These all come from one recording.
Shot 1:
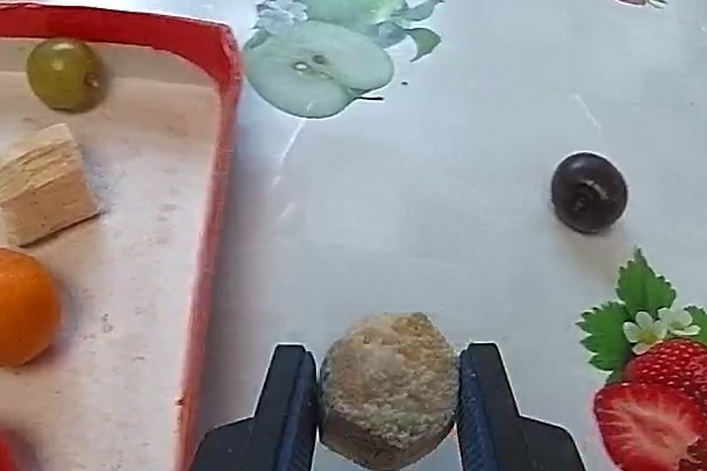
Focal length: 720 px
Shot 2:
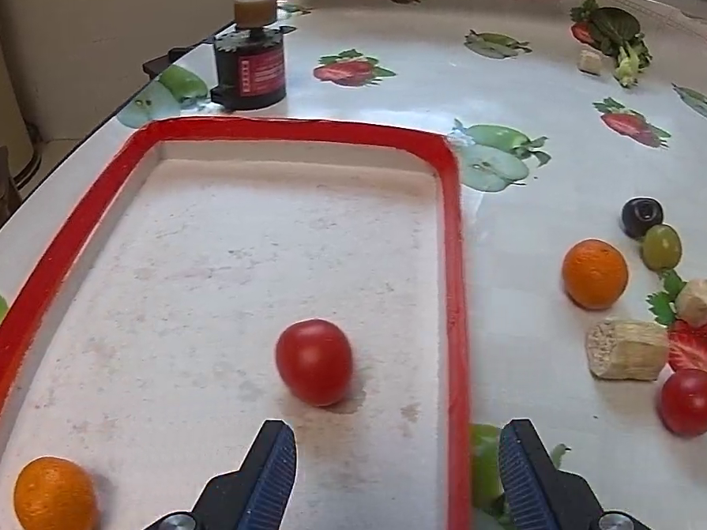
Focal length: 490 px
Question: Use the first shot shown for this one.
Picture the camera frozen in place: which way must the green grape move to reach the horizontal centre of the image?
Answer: Right.

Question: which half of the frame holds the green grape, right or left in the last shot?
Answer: Right.

